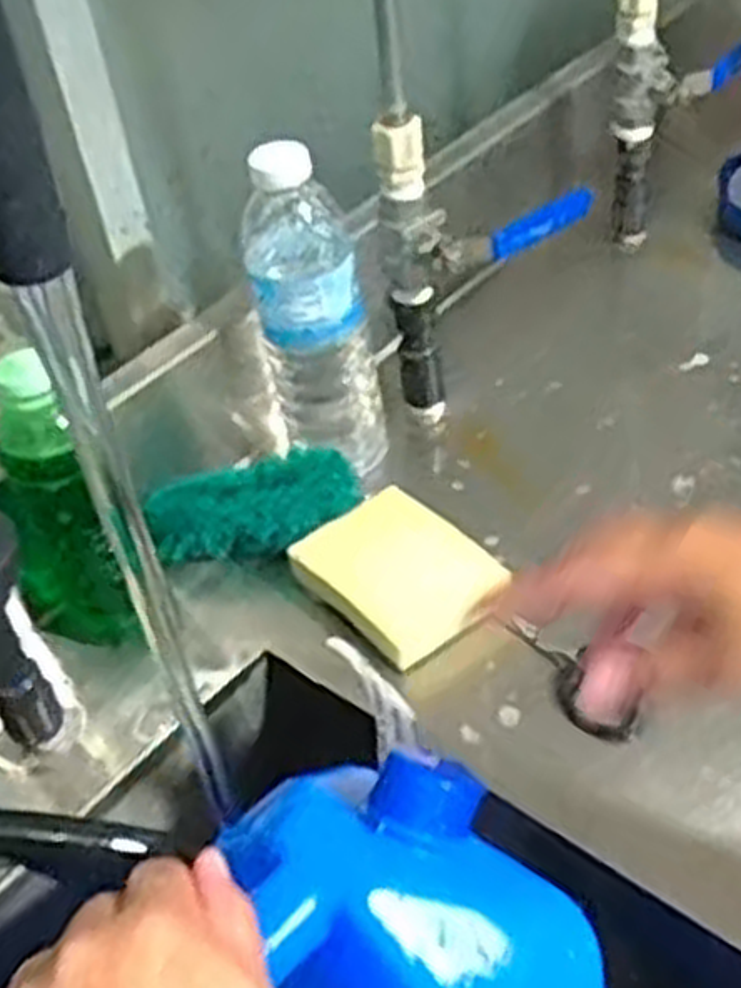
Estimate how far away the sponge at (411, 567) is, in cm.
69.2
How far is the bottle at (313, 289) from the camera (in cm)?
71.8
